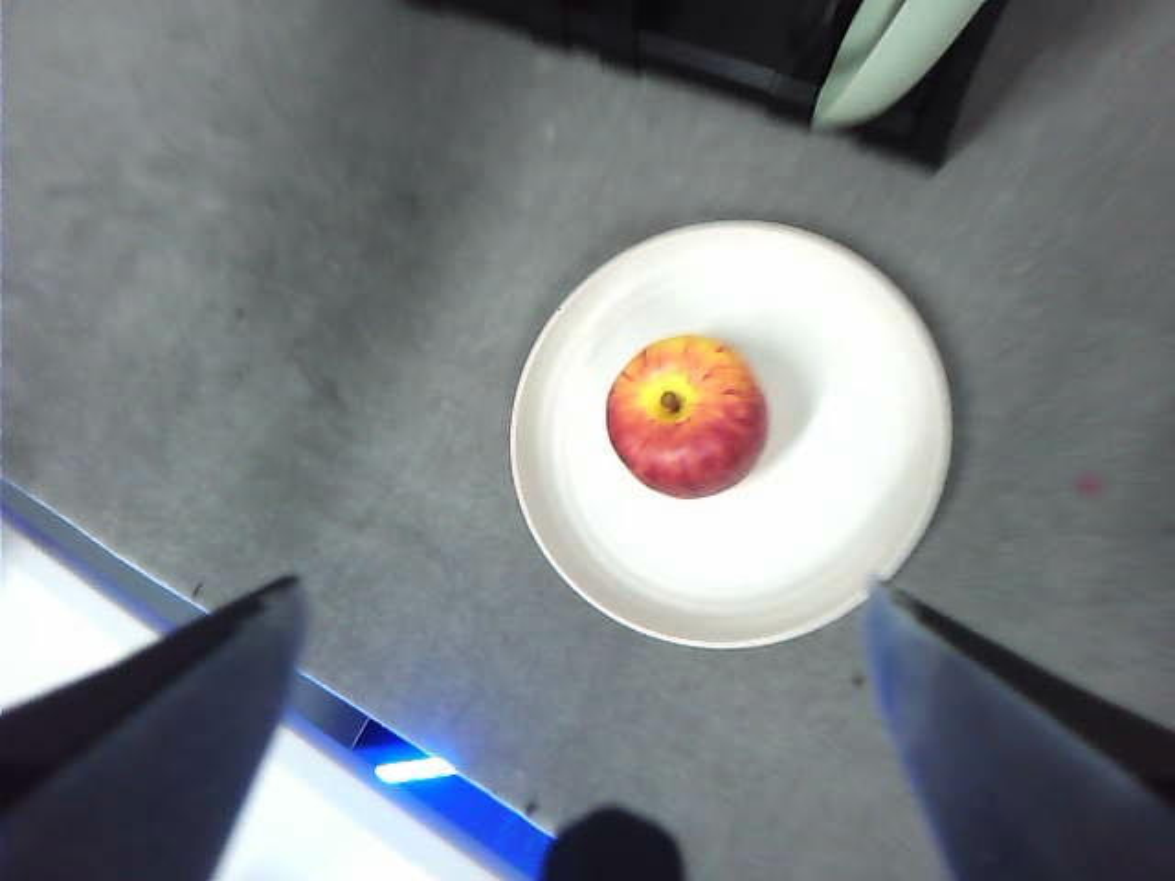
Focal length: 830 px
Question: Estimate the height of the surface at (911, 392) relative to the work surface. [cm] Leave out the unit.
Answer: 1.6

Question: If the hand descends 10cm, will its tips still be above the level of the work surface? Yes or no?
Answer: yes

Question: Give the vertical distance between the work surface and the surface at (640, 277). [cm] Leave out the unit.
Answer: 1.8

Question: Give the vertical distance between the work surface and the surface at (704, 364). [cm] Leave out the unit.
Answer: 6.3

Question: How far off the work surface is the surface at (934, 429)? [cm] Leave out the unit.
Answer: 2.2

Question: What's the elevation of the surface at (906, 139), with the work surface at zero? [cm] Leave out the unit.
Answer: 1.9

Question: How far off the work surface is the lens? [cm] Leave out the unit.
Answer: 40.6

